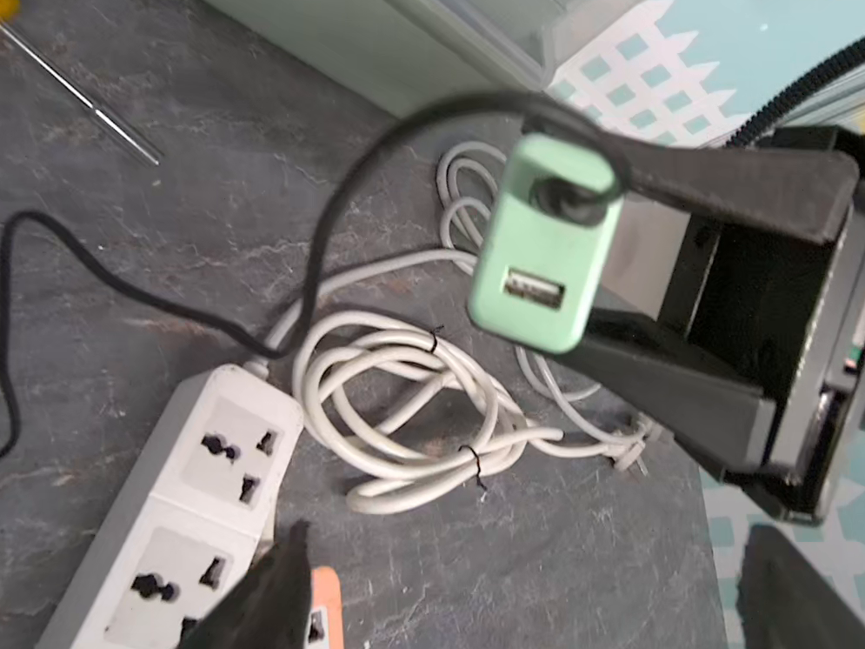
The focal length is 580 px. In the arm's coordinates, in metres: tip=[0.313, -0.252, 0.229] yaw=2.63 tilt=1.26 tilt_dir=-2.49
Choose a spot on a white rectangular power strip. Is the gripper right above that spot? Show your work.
White rectangular power strip: at (178, 537)
Where the gripper would land: (74, 618)
Gap right in the picture ≈ 0.023 m
Gap up in the picture ≈ 0.026 m
Picture right, in the arm's axes = (cos(yaw), sin(yaw)) = (cos(2.63), sin(2.63)) = (-0.872, 0.490)
Picture up, in the arm's axes = (-sin(yaw), cos(yaw)) = (-0.490, -0.872)
Move = gap right · picture right + gap up · picture up = 0.023 · (-0.872, 0.490) + 0.026 · (-0.490, -0.872) = (-0.033, -0.011) m
New position = tip + move = (0.313, -0.252) + (-0.033, -0.011) = (0.280, -0.263) m
Distance to move = √((-0.033)² + (-0.011)²) = 0.035 m
Lined up (within 0.02 m)? 0.035 ≥ 0.02, so no
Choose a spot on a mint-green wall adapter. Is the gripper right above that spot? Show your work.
Mint-green wall adapter: at (549, 229)
Where the gripper would land: (74, 618)
Gap right in the picture ≈ -0.002 m
Gap up in the picture ≈ 0.060 m
Picture right, in the arm's axes = (cos(yaw), sin(yaw)) = (cos(2.63), sin(2.63)) = (-0.872, 0.490)
Picture up, in the arm's axes = (-sin(yaw), cos(yaw)) = (-0.490, -0.872)
Move = gap right · picture right + gap up · picture up = -0.002 · (-0.872, 0.490) + 0.060 · (-0.490, -0.872) = (-0.028, -0.053) m
New position = tip + move = (0.313, -0.252) + (-0.028, -0.053) = (0.285, -0.305) m
Distance to move = √((-0.028)² + (-0.053)²) = 0.060 m
Lined up (within 0.02 m)? 0.060 ≥ 0.02, so no
